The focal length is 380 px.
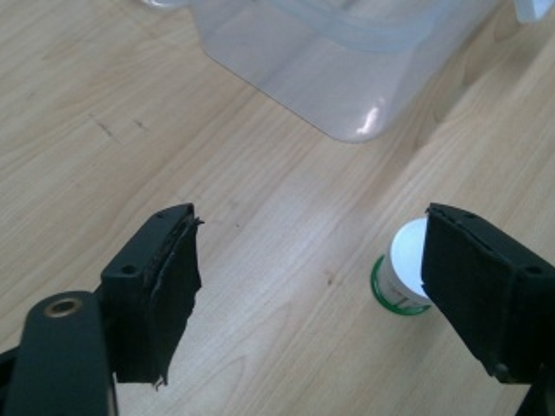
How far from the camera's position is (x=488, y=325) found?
77 millimetres

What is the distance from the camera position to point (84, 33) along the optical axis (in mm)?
325

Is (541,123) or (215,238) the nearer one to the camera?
(215,238)

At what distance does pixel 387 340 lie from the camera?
0.216 metres

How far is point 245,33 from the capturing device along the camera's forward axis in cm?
25.2

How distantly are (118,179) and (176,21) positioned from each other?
0.158 metres

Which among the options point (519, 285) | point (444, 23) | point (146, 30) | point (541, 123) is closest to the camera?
point (519, 285)

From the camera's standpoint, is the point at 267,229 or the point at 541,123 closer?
the point at 267,229

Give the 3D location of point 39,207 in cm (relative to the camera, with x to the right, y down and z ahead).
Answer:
(-16.6, -0.1, 25.8)

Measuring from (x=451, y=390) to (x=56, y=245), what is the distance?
0.256 metres

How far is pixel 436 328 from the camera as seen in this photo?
0.715 feet

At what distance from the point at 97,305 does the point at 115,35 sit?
1.067ft

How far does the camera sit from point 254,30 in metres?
0.242

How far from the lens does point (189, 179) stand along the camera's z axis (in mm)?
262

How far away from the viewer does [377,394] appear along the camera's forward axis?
0.205 m

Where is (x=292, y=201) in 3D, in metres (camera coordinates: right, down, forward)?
(0.010, -0.004, 0.253)

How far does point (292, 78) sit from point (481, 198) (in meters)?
0.148

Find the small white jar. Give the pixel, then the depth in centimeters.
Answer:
[404,276], 17.7 centimeters
